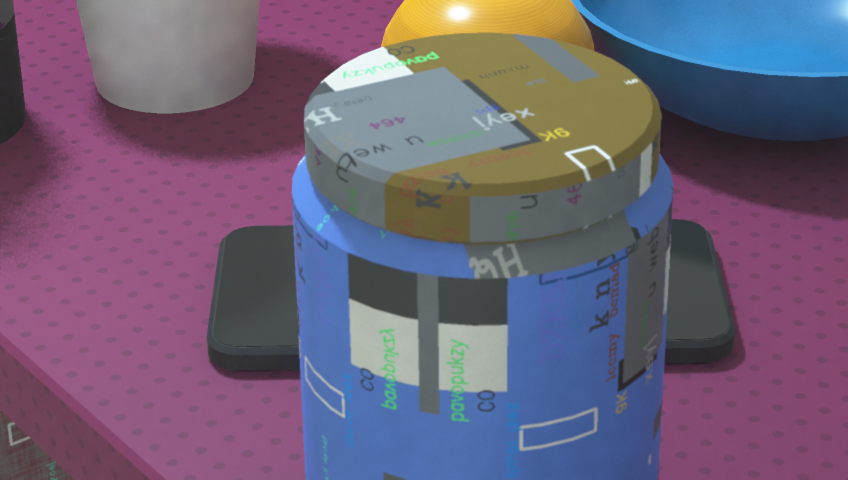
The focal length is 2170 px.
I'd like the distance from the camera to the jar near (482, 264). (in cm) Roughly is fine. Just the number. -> 46
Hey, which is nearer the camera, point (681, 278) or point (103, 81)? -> point (681, 278)
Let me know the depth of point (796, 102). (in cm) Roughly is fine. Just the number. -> 69
